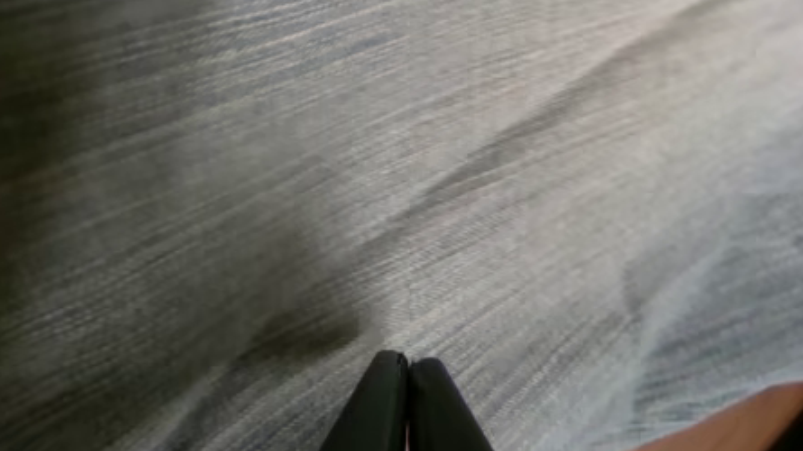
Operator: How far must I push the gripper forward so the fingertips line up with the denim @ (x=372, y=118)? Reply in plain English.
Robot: About 2.1 cm.
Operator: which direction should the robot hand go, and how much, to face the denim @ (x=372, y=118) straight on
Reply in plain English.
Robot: 0.6 cm left and 3.8 cm up should do it.
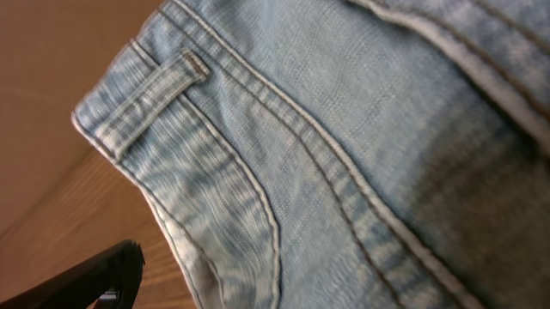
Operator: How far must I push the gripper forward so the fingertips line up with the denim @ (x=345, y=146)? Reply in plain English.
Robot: About 0.8 cm.
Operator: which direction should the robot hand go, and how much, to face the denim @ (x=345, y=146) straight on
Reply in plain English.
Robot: 2.3 cm right and 3.7 cm up should do it.
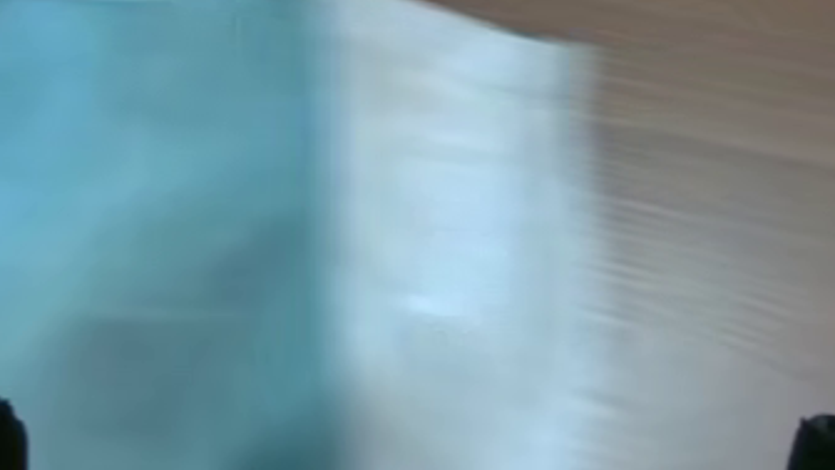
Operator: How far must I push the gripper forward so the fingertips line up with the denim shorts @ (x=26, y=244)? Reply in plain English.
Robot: About 16.4 cm.
